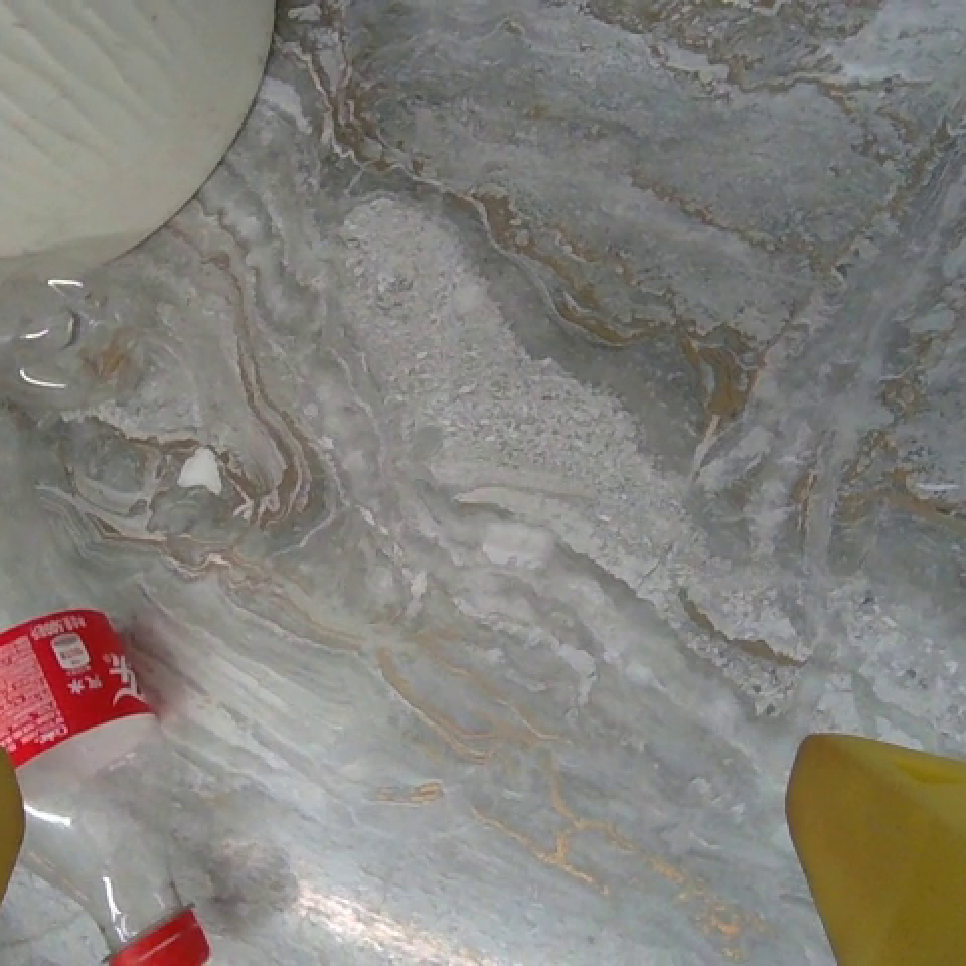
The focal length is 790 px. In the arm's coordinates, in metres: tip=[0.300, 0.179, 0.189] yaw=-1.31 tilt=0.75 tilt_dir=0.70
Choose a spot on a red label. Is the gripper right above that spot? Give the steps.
Red label: pixel (53, 679)
Where the gripper would land: (606, 704)
Gap right in the image ~ -0.177 m
Gap up in the image ~ 0.011 m
Image right, in the arm's axes = (cos(yaw), sin(yaw)) = (cos(-1.31), sin(-1.31)) = (0.258, -0.966)
Image up, in the arm's axes = (-sin(yaw), cos(yaw)) = (0.966, 0.258)
Move = gap right * image right + gap up * image up = -0.177 * (0.258, -0.966) + 0.011 * (0.966, 0.258) = (-0.035, 0.174) m
Target = tip + move = (0.300, 0.179) + (-0.035, 0.174) = (0.265, 0.353) m
Length of the move = sqrt((-0.035)**2 + 0.174**2) = 0.177 m
Lined up (within 0.02 m)? 0.177 >= 0.02, so no
